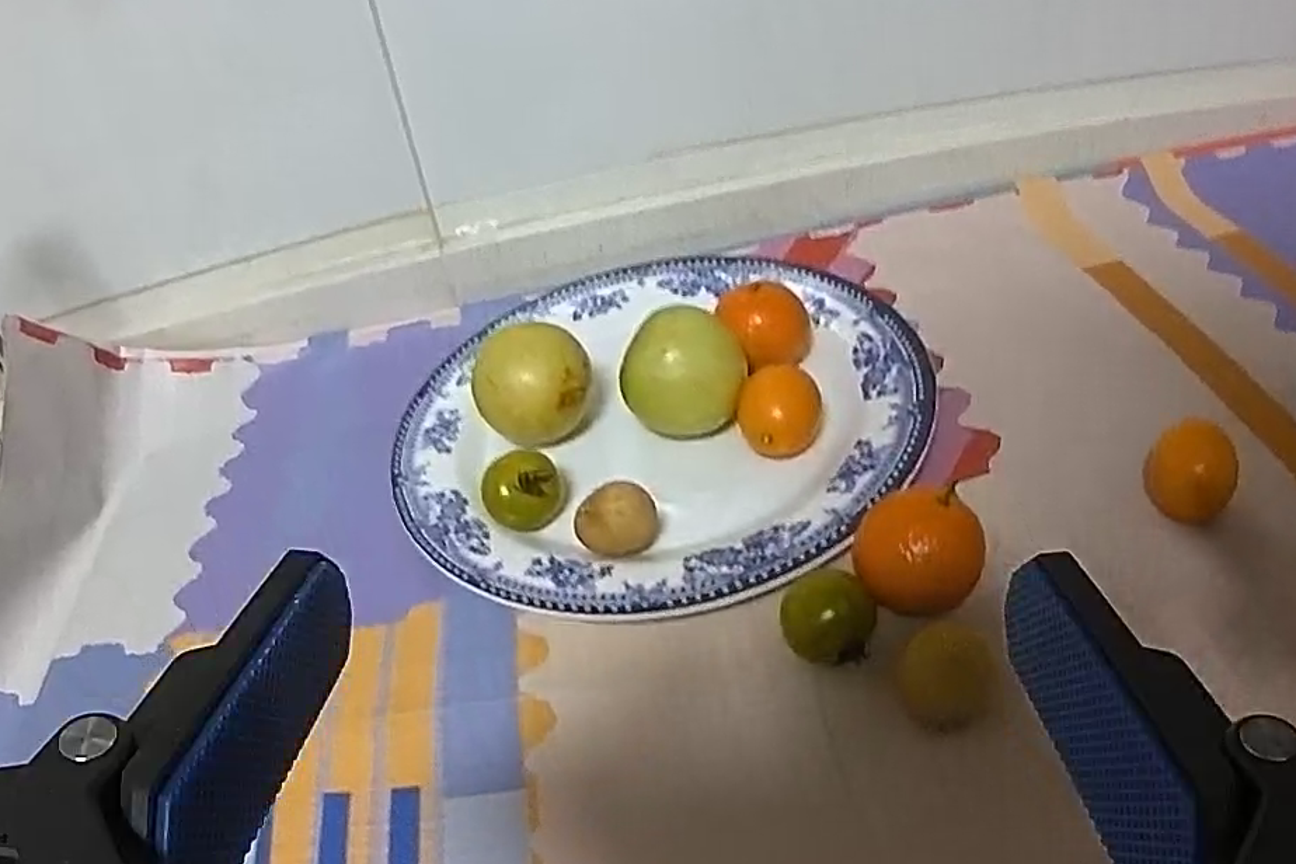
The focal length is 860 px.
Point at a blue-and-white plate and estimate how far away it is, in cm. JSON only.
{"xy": [745, 523], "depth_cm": 28.8}
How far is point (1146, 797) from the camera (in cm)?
6.6
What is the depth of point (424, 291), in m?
0.433
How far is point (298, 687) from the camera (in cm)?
9.1
